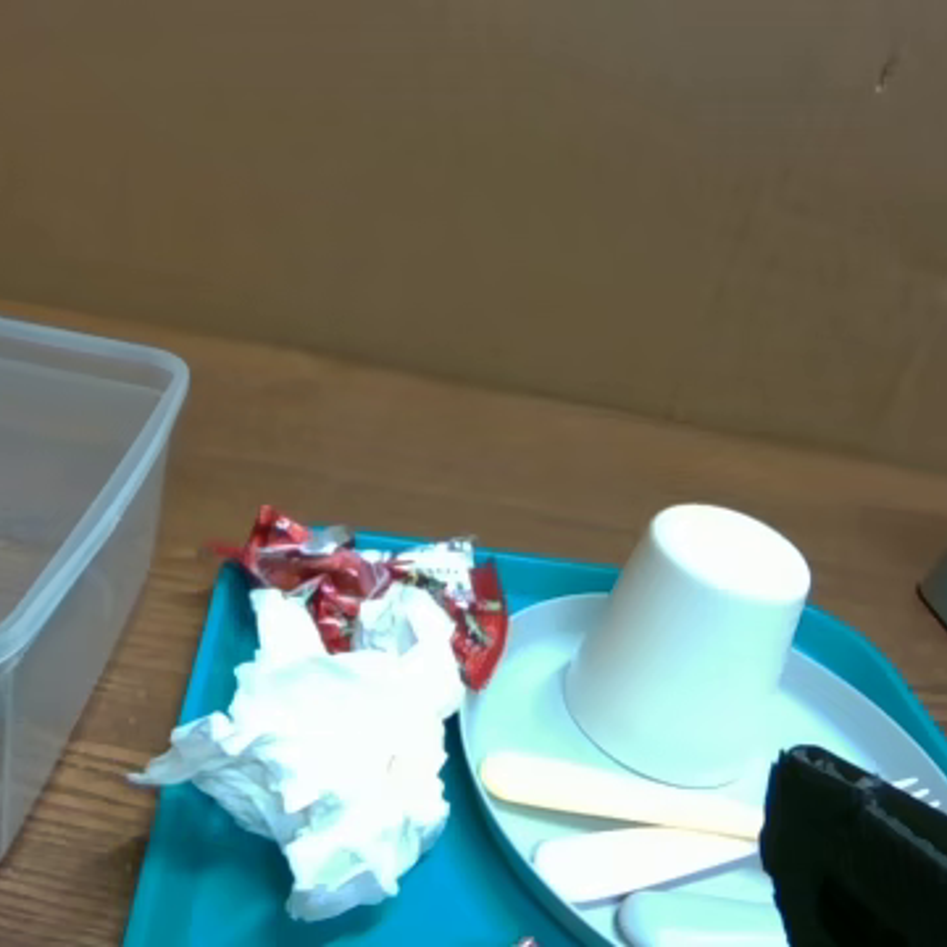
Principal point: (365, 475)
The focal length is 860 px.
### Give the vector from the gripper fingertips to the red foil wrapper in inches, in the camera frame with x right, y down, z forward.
-0.9, 0.0, 9.8

